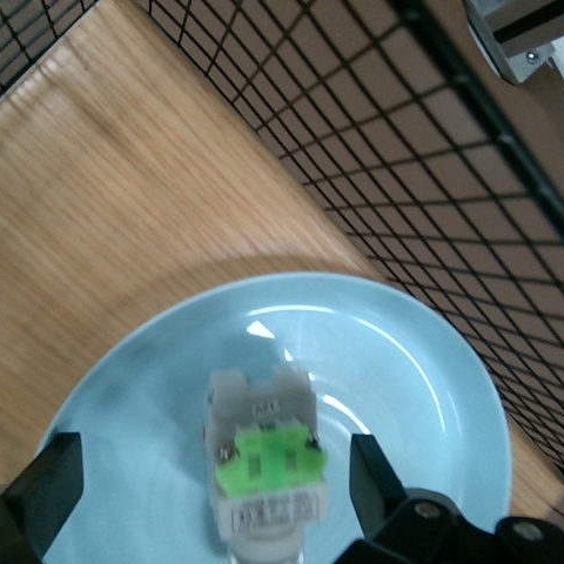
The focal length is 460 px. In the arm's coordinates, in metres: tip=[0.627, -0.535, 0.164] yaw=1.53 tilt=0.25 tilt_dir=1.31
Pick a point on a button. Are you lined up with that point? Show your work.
Button: pixel (264, 470)
Going straight down, the gripper lands at: (215, 459)
Gap right in the image: about 0.012 m
Gap up in the image: about 0.006 m, after correcting for the viewing angle (in raw pixels, the point is below the landing spot)
Image right, in the arm's axes = (cos(yaw), sin(yaw)) = (cos(1.53), sin(1.53)) = (0.041, 0.999)
Image up, in the arm's axes = (-sin(yaw), cos(yaw)) = (-0.999, 0.041)
Move = gap right * image right + gap up * image up = 0.012 * (0.041, 0.999) + 0.006 * (-0.999, 0.041) = (-0.006, 0.012) m
New position = tip + move = (0.627, -0.535) + (-0.006, 0.012) = (0.621, -0.523) m
Distance to move = sqrt((-0.006)^2 + 0.012^2) = 0.013 m
Lined up (within 0.02 m)? 0.013 < 0.02, so yes
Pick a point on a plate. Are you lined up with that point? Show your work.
Plate: pixel (417, 388)
Going straight down, the gripper lands at: (215, 459)
Gap right in the image: about 0.083 m
Gap up in the image: about 0.017 m
Image right, in the arm's axes = (cos(yaw), sin(yaw)) = (cos(1.53), sin(1.53)) = (0.041, 0.999)
Image up, in the arm's axes = (-sin(yaw), cos(yaw)) = (-0.999, 0.041)
Move = gap right * image right + gap up * image up = 0.083 * (0.041, 0.999) + 0.017 * (-0.999, 0.041) = (-0.014, 0.084) m
New position = tip + move = (0.627, -0.535) + (-0.014, 0.084) = (0.613, -0.451) m
Distance to move = sqrt((-0.014)^2 + 0.084^2) = 0.085 m
Lined up (within 0.02 m)? 0.085 >= 0.02, so no
